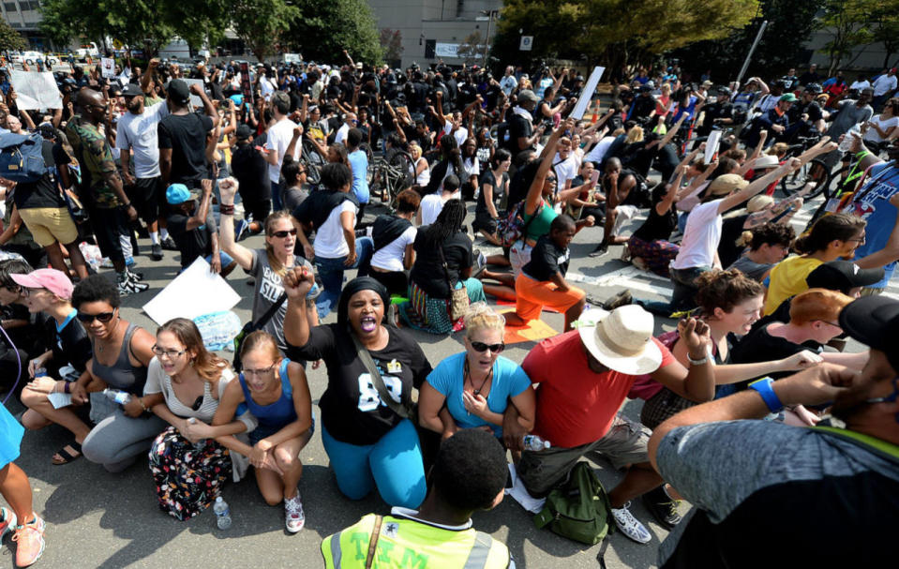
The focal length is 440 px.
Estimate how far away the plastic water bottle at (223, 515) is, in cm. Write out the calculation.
Edges: (218, 496), (226, 529)
Real span ≈ 21.2 cm
Span in pixels = sqrt((226 - 218)^2 + (529 - 496)^2) = 34 px
Depth = focal length * real span / span in pixels = 440 * 21.2 / 34 = 274.4 cm
